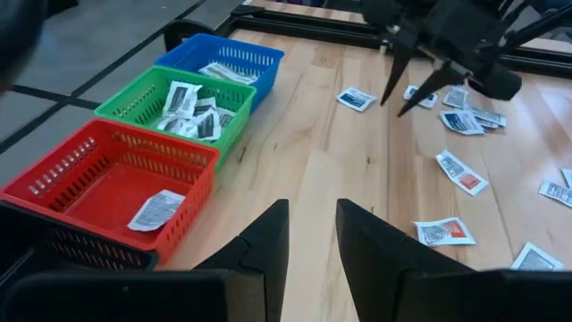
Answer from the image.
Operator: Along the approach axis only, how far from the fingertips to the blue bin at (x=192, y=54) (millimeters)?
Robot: 388 millimeters
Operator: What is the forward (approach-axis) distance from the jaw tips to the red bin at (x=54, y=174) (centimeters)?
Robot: 15.6 centimeters
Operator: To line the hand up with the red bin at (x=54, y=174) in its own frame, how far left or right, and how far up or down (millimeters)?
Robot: left: 234 millimeters / down: 48 millimeters
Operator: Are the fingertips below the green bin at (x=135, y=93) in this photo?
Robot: yes
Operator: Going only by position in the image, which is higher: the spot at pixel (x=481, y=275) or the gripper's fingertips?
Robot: the gripper's fingertips
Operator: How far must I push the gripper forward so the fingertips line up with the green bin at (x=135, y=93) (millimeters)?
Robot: 271 millimeters
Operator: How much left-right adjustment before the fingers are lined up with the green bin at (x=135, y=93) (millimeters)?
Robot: left: 202 millimeters
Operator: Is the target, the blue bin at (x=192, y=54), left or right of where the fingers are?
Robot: left
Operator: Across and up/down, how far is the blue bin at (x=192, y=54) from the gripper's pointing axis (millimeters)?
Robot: left: 161 millimeters / up: 63 millimeters
